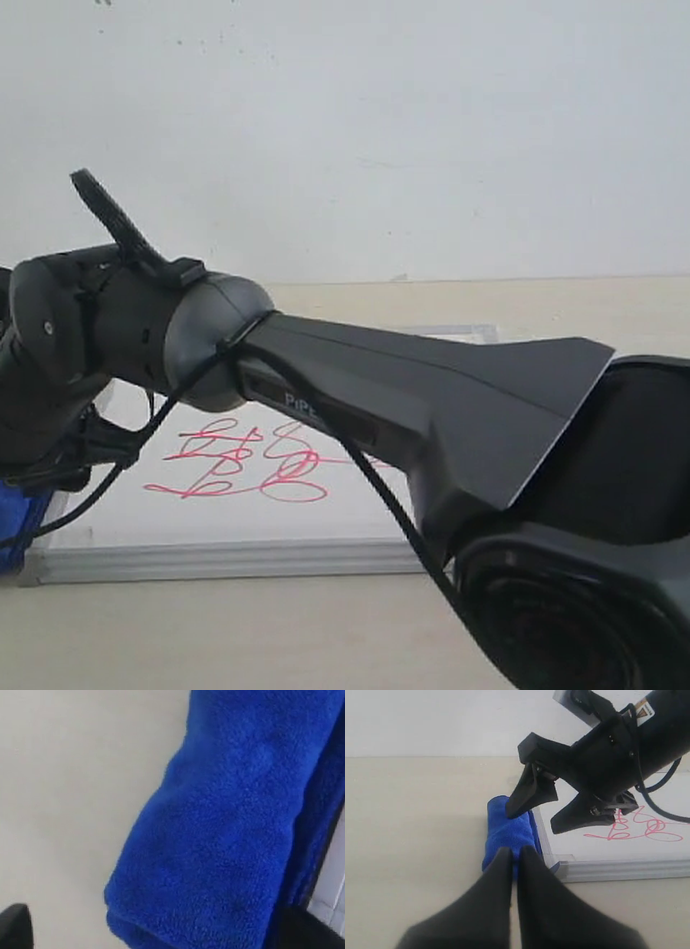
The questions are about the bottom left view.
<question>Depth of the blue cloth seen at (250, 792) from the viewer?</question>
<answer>0.162 metres</answer>
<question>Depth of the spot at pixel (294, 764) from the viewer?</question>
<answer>0.162 metres</answer>
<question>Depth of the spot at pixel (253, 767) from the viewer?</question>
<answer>0.162 metres</answer>
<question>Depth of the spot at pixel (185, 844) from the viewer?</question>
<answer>0.170 metres</answer>
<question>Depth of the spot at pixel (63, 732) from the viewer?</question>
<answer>0.265 metres</answer>
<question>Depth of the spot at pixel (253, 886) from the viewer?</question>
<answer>0.164 metres</answer>
